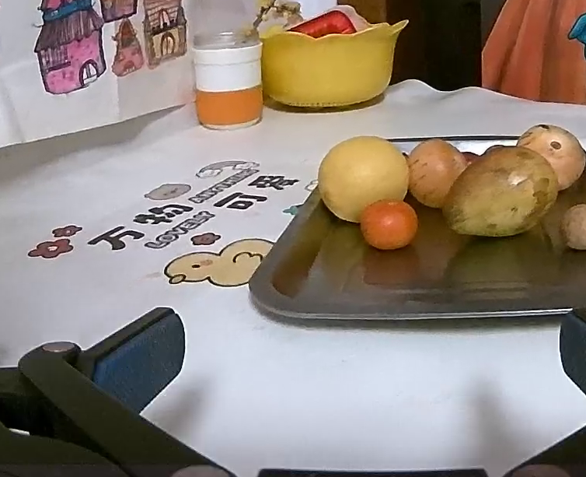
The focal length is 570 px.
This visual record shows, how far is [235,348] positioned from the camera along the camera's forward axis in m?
0.255

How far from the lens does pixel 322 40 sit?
634 millimetres

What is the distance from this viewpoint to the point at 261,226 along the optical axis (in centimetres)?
38.4

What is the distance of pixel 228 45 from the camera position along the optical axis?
0.626m

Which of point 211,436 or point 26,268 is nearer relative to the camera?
point 211,436

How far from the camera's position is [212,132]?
656 mm

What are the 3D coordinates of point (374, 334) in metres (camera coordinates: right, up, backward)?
(0.036, -0.043, -0.254)

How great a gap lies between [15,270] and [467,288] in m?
0.267

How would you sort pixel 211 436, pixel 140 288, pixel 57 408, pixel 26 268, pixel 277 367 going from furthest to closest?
pixel 26 268, pixel 140 288, pixel 277 367, pixel 211 436, pixel 57 408

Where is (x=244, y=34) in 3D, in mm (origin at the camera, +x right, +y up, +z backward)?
(-59, 228, -632)

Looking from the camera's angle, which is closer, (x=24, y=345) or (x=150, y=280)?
(x=24, y=345)

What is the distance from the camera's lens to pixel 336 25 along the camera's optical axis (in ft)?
2.170

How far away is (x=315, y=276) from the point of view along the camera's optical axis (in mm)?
312

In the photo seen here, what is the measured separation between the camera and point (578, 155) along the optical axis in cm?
36.7

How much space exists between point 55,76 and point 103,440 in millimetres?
497

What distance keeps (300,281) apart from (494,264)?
0.104m

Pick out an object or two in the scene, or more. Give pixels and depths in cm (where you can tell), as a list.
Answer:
- big yellow citrus (363, 178): 35.1 cm
- metal tray (442, 291)
- brownish-green mango (499, 191): 30.5 cm
- yellow bowl (330, 65): 65.8 cm

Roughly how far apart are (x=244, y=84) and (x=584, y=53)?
24.29 inches
